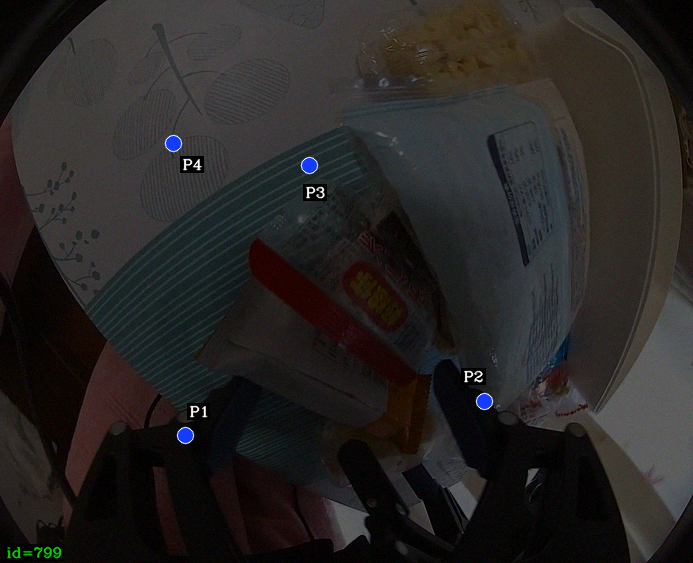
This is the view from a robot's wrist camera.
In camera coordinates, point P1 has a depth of 6.1 cm.
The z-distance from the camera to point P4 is 8.0 cm.
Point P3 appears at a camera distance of 10.0 cm.
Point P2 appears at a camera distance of 7.9 cm.
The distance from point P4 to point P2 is 15.6 cm.
